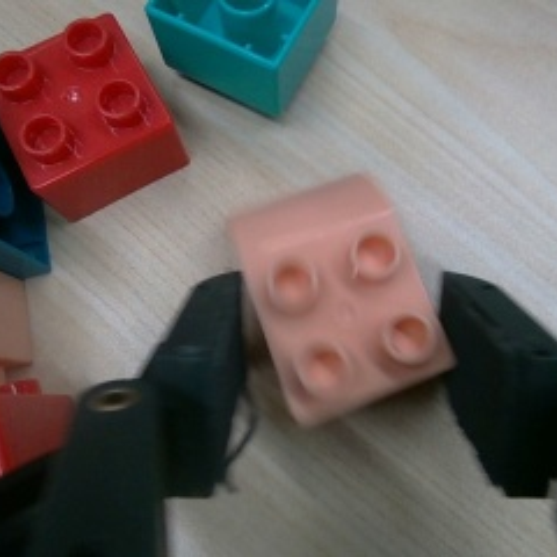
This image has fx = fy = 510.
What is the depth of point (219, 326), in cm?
7.8
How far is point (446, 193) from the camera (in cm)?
12.1
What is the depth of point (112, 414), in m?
0.06
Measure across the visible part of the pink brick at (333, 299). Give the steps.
Real size ~ 2.8 cm
Endpoints: (263, 325), (416, 269)
Size in pixels = sqrt((416 - 263)**2 + (325 - 269)**2) = 163 px
